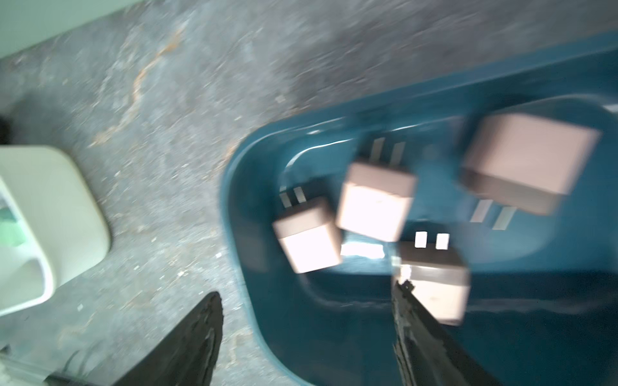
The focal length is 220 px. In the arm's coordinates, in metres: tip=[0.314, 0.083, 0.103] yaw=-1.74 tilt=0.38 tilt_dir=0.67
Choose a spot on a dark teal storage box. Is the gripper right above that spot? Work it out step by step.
Dark teal storage box: pixel (240, 187)
Going straight down, the gripper lands at: (331, 243)
Error right in the image: about -0.059 m
Error up in the image: about 0.040 m
Image right, in the arm's axes = (cos(yaw), sin(yaw)) = (cos(-1.74), sin(-1.74)) = (-0.168, -0.986)
Image up, in the arm's axes = (-sin(yaw), cos(yaw)) = (0.986, -0.168)
Move = error right * image right + error up * image up = -0.059 * (-0.168, -0.986) + 0.040 * (0.986, -0.168) = (0.049, 0.051) m
Goal = tip + move = (0.314, 0.083) + (0.049, 0.051) = (0.363, 0.134) m
Distance to move = sqrt(0.049^2 + 0.051^2) = 0.071 m
Lined up (within 0.02 m)? 0.071 >= 0.02, so no
